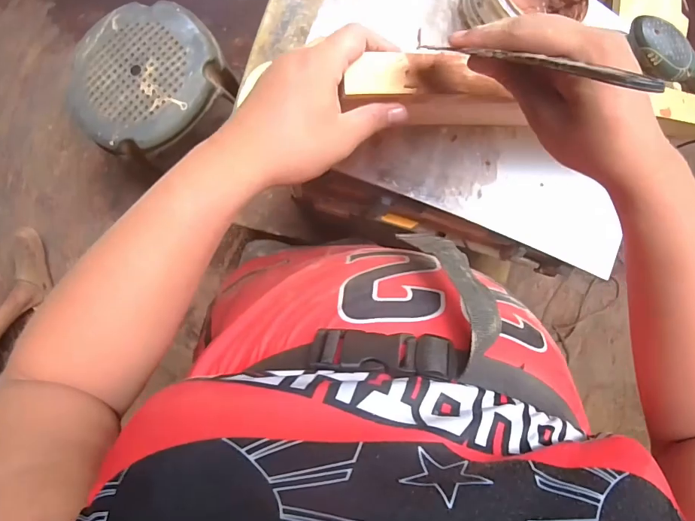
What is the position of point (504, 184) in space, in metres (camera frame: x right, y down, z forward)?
(0.191, -0.097, 0.543)

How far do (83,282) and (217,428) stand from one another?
16.8cm

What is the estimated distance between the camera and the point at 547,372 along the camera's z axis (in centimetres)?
27.1

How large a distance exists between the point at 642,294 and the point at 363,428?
0.215 metres

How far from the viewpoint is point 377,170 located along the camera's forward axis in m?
0.518

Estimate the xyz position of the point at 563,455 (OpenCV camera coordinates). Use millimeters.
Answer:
(103, 92, 190)

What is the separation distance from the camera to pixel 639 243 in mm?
254

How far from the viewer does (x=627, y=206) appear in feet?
0.821

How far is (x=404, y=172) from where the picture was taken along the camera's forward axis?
1.713ft

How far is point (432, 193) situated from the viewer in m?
0.531

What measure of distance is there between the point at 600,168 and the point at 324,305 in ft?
0.628

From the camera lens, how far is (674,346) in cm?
24.5

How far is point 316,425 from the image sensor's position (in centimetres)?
18.7

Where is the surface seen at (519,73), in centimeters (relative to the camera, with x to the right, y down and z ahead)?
(9.8, -11.1, 24.1)

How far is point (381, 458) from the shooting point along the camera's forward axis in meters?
0.184

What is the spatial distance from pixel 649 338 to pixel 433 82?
9.63 inches
